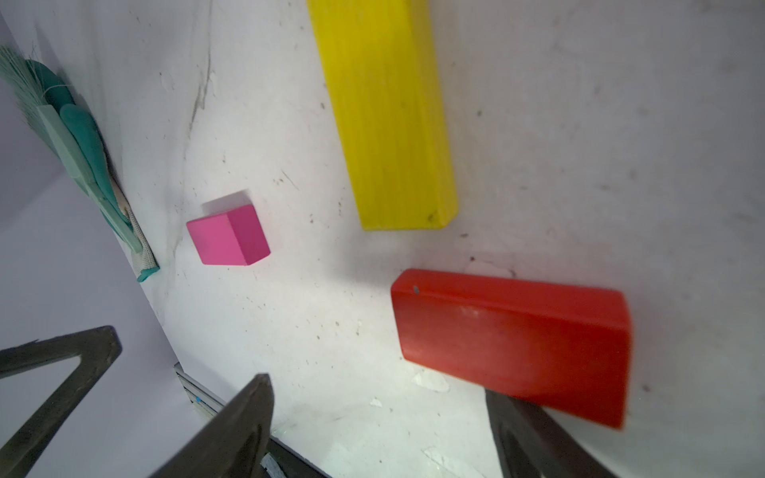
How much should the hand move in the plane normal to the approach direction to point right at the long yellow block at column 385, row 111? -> Move 0.1 cm right and 8.3 cm up.
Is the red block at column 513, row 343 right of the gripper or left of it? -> My answer: right.
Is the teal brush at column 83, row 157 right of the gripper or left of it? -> My answer: left.
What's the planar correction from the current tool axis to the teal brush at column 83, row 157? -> Move 29.1 cm left and 3.3 cm up.
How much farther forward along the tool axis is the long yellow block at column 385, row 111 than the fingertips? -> That'd be 1.3 cm.
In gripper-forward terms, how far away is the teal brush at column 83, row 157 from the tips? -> About 20.1 cm, forward only.
